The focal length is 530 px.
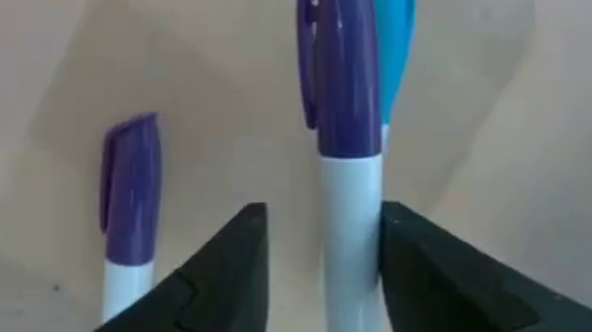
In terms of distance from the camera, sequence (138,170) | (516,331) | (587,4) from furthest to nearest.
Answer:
1. (587,4)
2. (138,170)
3. (516,331)

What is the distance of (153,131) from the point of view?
136mm

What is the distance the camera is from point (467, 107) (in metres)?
0.154

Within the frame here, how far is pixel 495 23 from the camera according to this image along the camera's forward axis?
0.492 ft

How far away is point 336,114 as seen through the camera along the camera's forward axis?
0.322 feet

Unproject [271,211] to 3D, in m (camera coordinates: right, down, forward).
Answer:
(-0.007, 0.013, 0.150)

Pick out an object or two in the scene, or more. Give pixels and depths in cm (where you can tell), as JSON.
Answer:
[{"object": "blue cap", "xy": [396, 31]}, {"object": "purple-capped white marker", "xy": [338, 63], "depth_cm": 9.7}]

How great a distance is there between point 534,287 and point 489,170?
9.1cm

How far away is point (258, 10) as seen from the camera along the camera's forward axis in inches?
5.41

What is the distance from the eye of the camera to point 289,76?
0.142 meters

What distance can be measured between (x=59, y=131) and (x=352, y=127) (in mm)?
81

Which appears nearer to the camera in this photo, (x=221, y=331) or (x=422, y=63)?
(x=221, y=331)

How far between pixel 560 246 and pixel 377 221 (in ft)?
0.313

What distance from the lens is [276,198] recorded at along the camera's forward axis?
0.489 ft

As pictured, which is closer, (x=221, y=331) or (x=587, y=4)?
(x=221, y=331)

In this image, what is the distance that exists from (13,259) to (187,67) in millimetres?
69

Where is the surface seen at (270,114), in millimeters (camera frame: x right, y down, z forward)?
(-7, -14, 144)

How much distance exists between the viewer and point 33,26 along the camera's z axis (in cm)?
12.8
